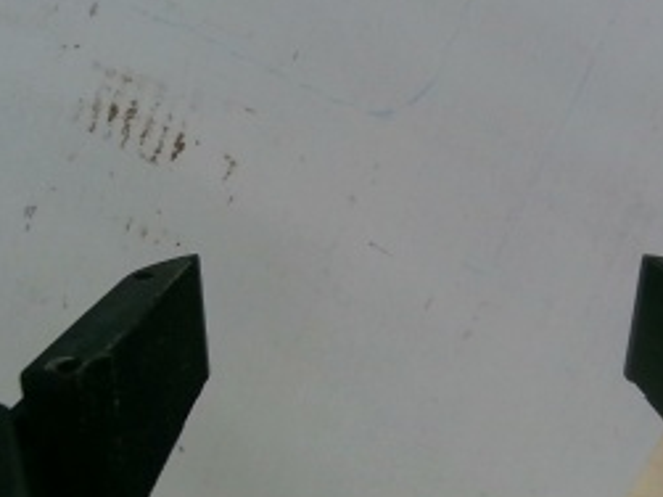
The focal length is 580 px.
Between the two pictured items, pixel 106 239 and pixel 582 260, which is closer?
pixel 582 260

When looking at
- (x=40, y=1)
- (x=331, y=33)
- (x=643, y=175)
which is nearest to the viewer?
(x=643, y=175)

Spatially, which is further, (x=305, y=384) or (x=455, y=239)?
(x=305, y=384)

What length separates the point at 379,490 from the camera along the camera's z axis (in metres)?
0.326

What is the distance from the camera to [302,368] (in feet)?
1.085

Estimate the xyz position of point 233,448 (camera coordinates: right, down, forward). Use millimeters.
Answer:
(-57, 118, 342)

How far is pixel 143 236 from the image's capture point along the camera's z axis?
13.57 inches

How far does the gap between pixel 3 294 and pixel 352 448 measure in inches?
9.22

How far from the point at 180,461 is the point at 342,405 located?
0.349ft

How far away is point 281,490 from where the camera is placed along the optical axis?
33.8cm

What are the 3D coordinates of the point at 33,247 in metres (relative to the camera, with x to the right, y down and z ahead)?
(-0.181, -0.001, 0.359)

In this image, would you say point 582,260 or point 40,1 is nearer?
point 582,260

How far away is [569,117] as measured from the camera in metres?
0.295

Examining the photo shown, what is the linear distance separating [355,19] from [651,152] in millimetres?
171

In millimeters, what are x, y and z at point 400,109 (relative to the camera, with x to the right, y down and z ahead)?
(38, -75, 312)

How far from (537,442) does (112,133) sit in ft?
0.984

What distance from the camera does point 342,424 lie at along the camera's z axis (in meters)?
0.328

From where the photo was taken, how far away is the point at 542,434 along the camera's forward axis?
12.07 inches

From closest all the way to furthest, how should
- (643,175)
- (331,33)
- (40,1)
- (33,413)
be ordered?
1. (33,413)
2. (643,175)
3. (331,33)
4. (40,1)

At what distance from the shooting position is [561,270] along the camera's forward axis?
30.0 cm

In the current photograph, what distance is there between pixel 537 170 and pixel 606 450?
15.6cm

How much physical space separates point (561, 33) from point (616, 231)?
108 millimetres

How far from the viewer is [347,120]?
1.042 ft
